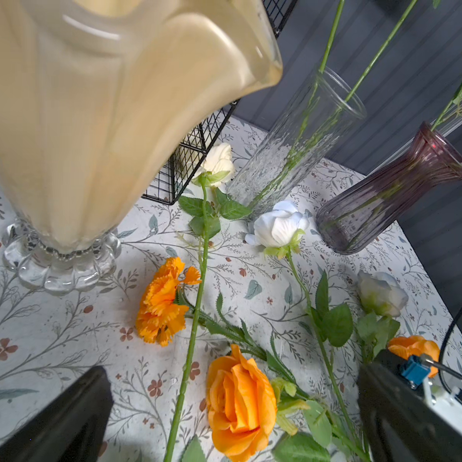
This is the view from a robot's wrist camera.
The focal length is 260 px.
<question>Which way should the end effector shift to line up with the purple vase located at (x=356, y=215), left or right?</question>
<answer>right</answer>
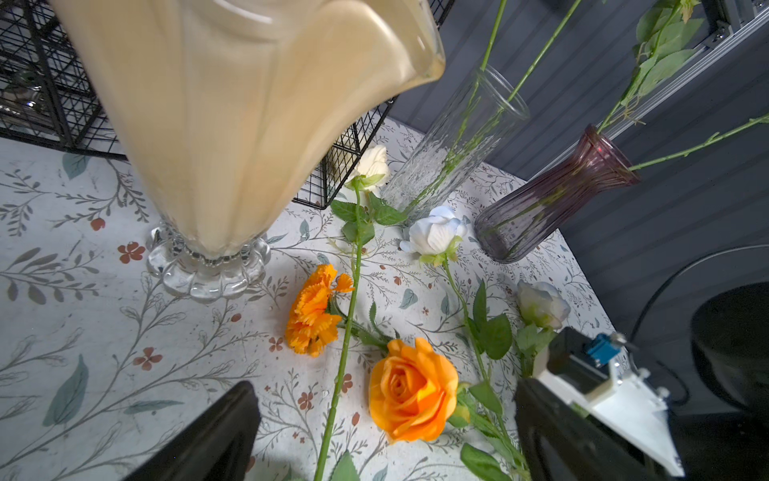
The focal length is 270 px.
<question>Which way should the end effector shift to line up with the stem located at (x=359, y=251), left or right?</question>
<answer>left</answer>
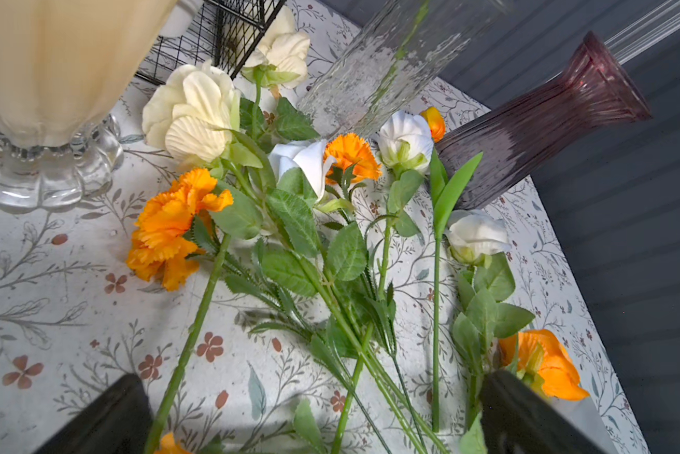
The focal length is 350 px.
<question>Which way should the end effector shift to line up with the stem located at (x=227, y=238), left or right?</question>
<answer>left</answer>
